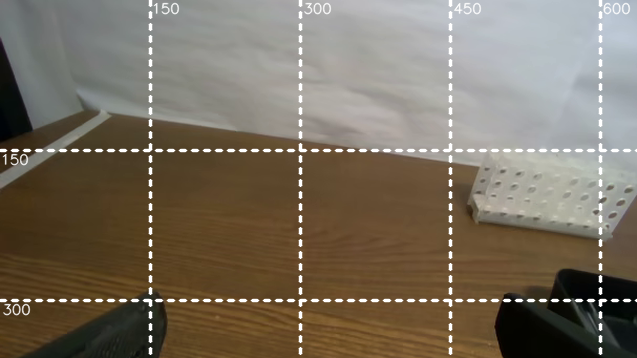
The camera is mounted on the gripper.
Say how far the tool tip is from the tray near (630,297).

14.6 inches

